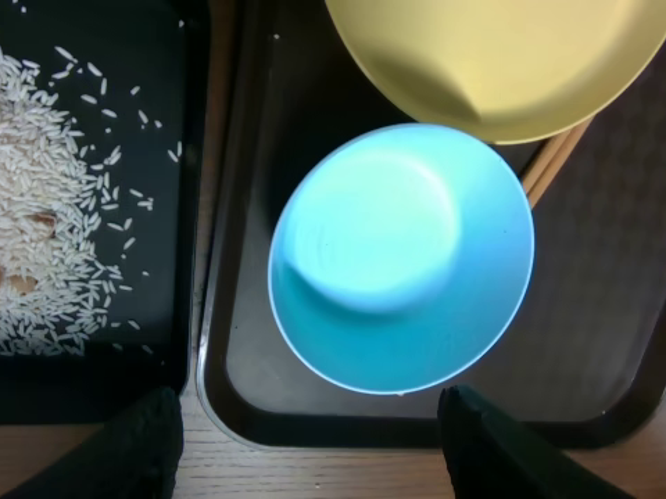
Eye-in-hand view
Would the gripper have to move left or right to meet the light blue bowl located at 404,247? right
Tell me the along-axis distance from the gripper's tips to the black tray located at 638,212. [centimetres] approximately 17.8 cm
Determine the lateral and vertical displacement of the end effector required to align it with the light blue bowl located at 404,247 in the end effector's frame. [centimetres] 5.2 cm to the right, then 3.1 cm down
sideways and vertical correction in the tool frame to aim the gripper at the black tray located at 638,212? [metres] 0.198 m to the right, then 0.025 m down
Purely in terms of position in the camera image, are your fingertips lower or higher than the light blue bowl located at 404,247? lower
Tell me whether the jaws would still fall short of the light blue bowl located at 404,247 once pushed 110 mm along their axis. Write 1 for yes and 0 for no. 1
